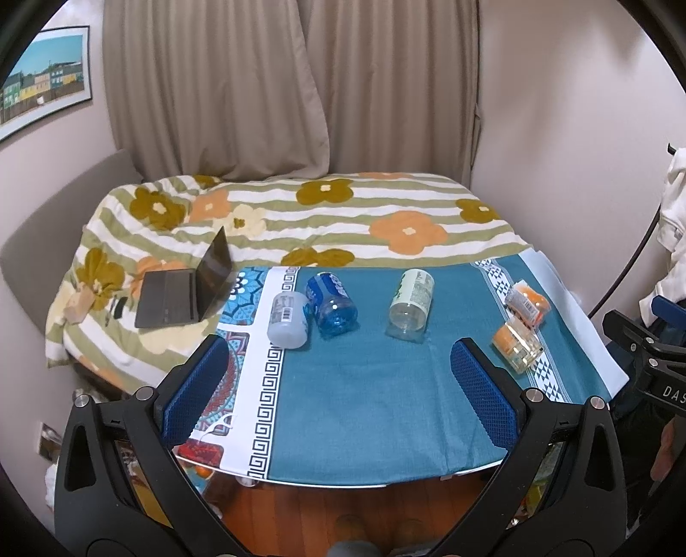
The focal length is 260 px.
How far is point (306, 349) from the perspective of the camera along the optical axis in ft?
1.302

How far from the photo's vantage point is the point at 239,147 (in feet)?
4.375

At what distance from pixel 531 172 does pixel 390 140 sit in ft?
2.685

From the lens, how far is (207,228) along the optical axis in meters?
1.036

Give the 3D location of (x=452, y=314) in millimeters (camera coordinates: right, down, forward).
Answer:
(200, 92, 439)

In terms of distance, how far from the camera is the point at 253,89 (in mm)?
1119

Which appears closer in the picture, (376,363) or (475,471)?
(475,471)

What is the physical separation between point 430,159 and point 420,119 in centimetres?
26.8

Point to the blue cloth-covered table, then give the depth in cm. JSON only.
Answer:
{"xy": [365, 393], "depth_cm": 33.7}

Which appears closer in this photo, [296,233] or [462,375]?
[462,375]

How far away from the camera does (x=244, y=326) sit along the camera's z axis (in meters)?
0.429

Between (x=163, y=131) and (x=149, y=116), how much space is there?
159mm

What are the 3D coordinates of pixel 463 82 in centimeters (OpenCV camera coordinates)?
(72.8, -107.3, 117.1)

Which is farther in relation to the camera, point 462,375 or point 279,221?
point 279,221

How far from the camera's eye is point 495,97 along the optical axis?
3.394 feet

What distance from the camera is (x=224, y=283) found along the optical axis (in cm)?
79.6

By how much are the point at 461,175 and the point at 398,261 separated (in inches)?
39.99

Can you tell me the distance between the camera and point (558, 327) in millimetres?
382
